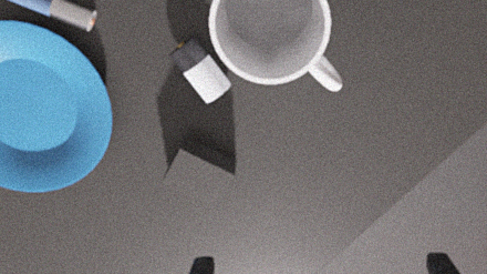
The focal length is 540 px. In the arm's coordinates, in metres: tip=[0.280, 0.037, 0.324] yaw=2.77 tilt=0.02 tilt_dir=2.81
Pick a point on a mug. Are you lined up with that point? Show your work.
Mug: pixel (272, 22)
Spot straight below the gripper: (279, 23)
Gap right in the image ≈ -0.005 m
Gap up in the image ≈ 0.000 m
Image right, in the arm's axes = (cos(yaw), sin(yaw)) = (cos(2.77), sin(2.77)) = (-0.932, 0.363)
Image up, in the arm's axes = (-sin(yaw), cos(yaw)) = (-0.363, -0.932)
Move = gap right × image right + gap up × image up = -0.005 × (-0.932, 0.363) + 0.000 × (-0.363, -0.932) = (0.005, -0.002) m
Goal = tip + move = (0.280, 0.037) + (0.005, -0.002) = (0.285, 0.035) m
Distance to move = √(0.005² + (-0.002)²) = 0.005 m
Lined up (within 0.02 m)? 0.005 < 0.02, so yes
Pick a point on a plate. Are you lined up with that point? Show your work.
Plate: pixel (19, 105)
Spot straight below the gripper: (279, 23)
Gap right in the image ≈ -0.225 m
Gap up in the image ≈ -0.069 m
Image right, in the arm's axes = (cos(yaw), sin(yaw)) = (cos(2.77), sin(2.77)) = (-0.932, 0.363)
Image up, in the arm's axes = (-sin(yaw), cos(yaw)) = (-0.363, -0.932)
Move = gap right × image right + gap up × image up = -0.225 × (-0.932, 0.363) + (-0.069) × (-0.363, -0.932) = (0.235, -0.017) m
Goal = tip + move = (0.280, 0.037) + (0.235, -0.017) = (0.515, 0.020) m
Distance to move = √(0.235² + (-0.017)²) = 0.236 m
Lined up (within 0.02 m)? 0.236 ≥ 0.02, so no
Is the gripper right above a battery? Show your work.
Battery: pixel (199, 69)
Spot straight below the gripper: (279, 23)
Gap right in the image ≈ -0.065 m
Gap up in the image ≈ -0.033 m
Image right, in the arm's axes = (cos(yaw), sin(yaw)) = (cos(2.77), sin(2.77)) = (-0.932, 0.363)
Image up, in the arm's axes = (-sin(yaw), cos(yaw)) = (-0.363, -0.932)
Move = gap right × image right + gap up × image up = -0.065 × (-0.932, 0.363) + (-0.033) × (-0.363, -0.932) = (0.073, 0.007) m
Goal = tip + move = (0.280, 0.037) + (0.073, 0.007) = (0.353, 0.044) m
Distance to move = √(0.073² + 0.007²) = 0.073 m
Lined up (within 0.02 m)? 0.073 ≥ 0.02, so no
